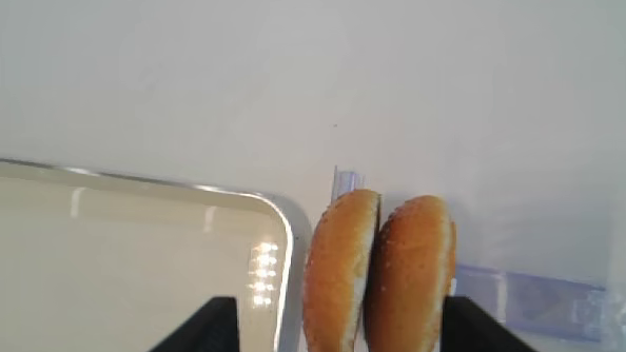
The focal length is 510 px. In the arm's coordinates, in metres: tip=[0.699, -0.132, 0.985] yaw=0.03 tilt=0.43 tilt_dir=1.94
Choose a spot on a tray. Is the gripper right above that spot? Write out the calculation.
Tray: at (113, 257)
Where the gripper would land: (374, 287)
Offset right in the image ≈ -0.178 m
Offset up in the image ≈ 0.010 m
Image right, in the arm's axes = (cos(yaw), sin(yaw)) = (cos(0.03), sin(0.03)) = (1.000, 0.030)
Image up, in the arm's axes = (-sin(yaw), cos(yaw)) = (-0.030, 1.000)
Move = offset right × image right + offset up × image up = -0.178 × (1.000, 0.030) + 0.010 × (-0.030, 1.000) = (-0.178, 0.005) m
New position = tip + move = (0.699, -0.132) + (-0.178, 0.005) = (0.521, -0.127) m
Distance to move = √((-0.178)² + 0.005²) = 0.178 m
Lined up (within 0.02 m)? 0.178 ≥ 0.02, so no
